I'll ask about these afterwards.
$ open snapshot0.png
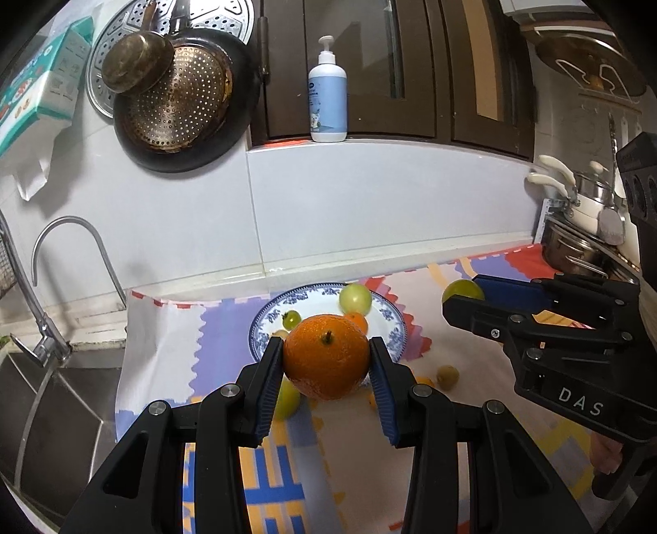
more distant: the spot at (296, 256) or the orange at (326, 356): The spot at (296, 256)
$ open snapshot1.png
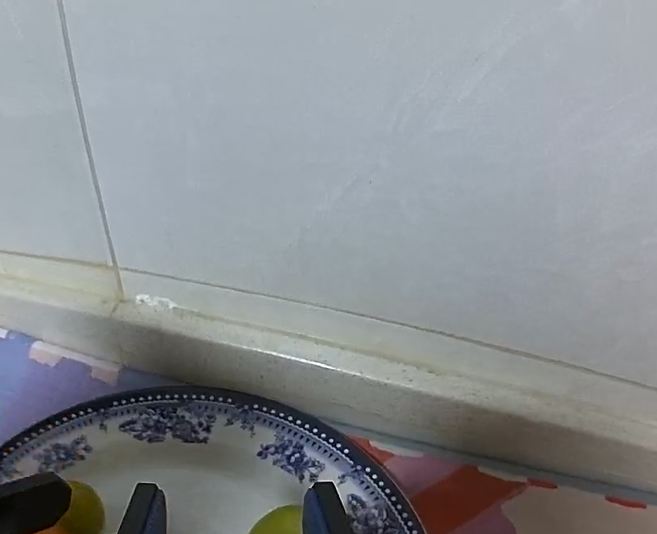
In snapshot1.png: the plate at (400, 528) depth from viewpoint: 7.1 inches
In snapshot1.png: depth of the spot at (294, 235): 7.8 inches
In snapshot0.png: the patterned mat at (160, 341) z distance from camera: 13.3 inches
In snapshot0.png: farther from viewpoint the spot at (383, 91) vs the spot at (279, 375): The spot at (383, 91)
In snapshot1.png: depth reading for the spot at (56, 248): 9.3 inches
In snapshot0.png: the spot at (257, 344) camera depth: 12.6 inches
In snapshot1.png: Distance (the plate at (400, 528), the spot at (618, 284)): 5.0 inches
